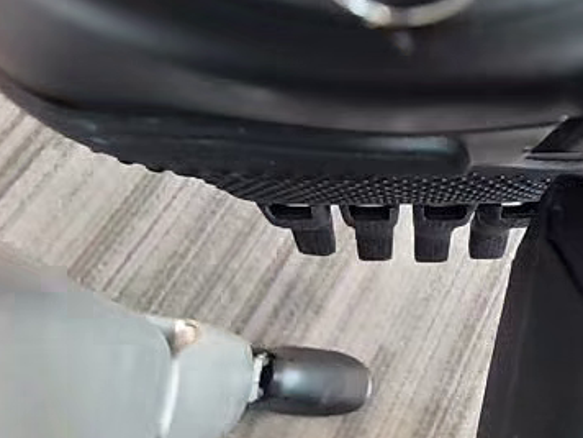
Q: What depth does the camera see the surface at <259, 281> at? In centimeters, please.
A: Approximately 59.9 centimeters.
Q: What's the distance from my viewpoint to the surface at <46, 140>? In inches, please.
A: Approximately 27.1 inches.
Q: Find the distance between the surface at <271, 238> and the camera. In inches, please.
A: Approximately 24.2 inches.
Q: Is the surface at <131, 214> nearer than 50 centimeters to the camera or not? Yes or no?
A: No.
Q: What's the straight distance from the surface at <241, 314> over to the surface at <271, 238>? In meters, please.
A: Approximately 0.097 meters.
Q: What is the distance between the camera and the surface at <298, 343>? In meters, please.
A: Approximately 0.571 meters.
